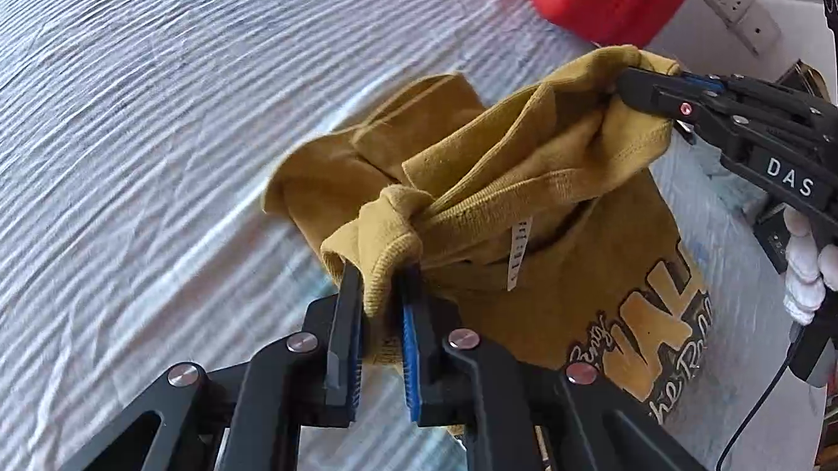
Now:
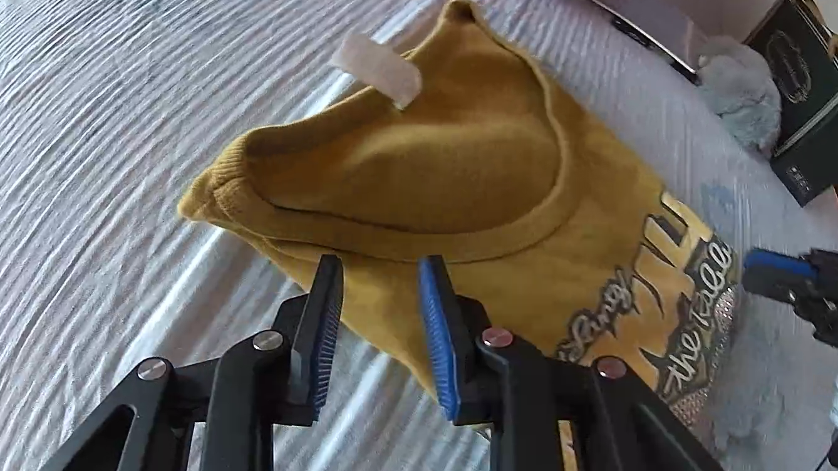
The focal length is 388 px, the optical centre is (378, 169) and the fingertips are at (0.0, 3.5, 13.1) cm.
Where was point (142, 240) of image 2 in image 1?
[157, 211]
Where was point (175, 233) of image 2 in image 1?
[188, 209]
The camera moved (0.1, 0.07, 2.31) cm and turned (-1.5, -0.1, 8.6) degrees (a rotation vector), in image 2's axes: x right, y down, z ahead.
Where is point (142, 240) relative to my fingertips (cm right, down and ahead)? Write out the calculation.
Same point in image 1: (157, 211)
Lens distortion: too large to triangulate
Depth ≈ 16.1 cm
Right of the camera ≈ -11.5 cm
Down from the camera ≈ 3.5 cm
Offset = (right, down, depth) − fingertips = (-11.5, 3.5, 16.1) − (0.0, 3.5, 13.1) = (-11.5, 0.0, 3.0) cm
Is that point where the fingertips would close? no
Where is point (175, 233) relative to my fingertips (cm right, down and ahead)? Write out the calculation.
Same point in image 1: (188, 209)
Lens distortion: too large to triangulate
Depth ≈ 16.7 cm
Right of the camera ≈ -9.8 cm
Down from the camera ≈ 3.1 cm
Offset = (right, down, depth) − fingertips = (-9.8, 3.1, 16.7) − (0.0, 3.5, 13.1) = (-9.8, -0.4, 3.6) cm
Is that point where the fingertips would close? no
